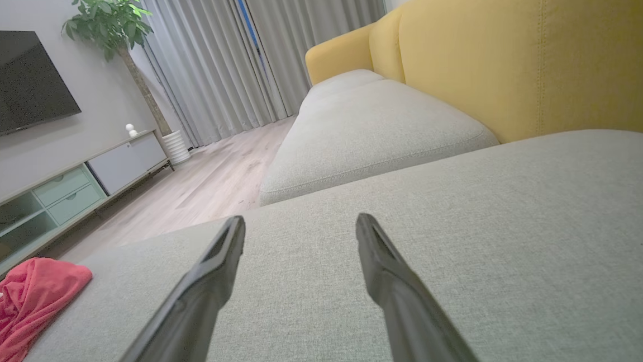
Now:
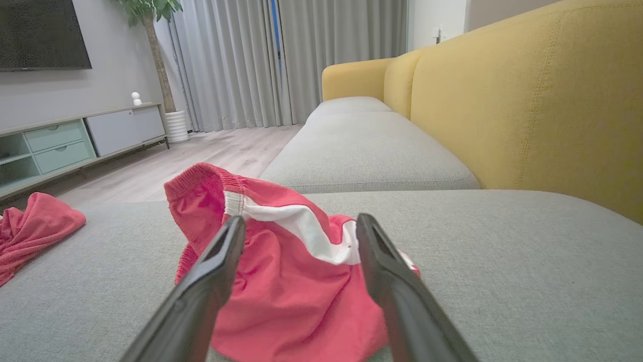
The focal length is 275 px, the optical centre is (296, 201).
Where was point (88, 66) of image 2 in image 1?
[77, 110]
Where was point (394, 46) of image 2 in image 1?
[372, 10]
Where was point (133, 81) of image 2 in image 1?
[124, 114]
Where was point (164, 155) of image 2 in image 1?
[171, 178]
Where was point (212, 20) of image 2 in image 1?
[185, 34]
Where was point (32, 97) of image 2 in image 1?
[33, 154]
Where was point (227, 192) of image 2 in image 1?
moved
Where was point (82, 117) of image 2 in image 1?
[84, 161]
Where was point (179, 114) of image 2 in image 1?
[176, 135]
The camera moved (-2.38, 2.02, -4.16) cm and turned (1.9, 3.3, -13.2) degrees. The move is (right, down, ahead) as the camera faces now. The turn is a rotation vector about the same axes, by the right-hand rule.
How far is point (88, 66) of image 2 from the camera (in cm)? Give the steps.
In image 1: (77, 110)
Lens distortion: small
Corrected for the turn = (77, 110) rotated by (-1.9, -3.3, 13.2) degrees = (80, 65)
Shift in x = 80 − 88 = -8 px, too small to triangulate
Depth ≈ 240.0 cm
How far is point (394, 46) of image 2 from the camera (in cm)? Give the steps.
In image 1: (372, 10)
Lens distortion: small
Corrected for the turn = (372, 10) rotated by (-1.9, -3.3, 13.2) degrees = (393, 46)
Shift in x = 393 − 394 = -1 px, too small to triangulate
Depth ≈ 327.4 cm
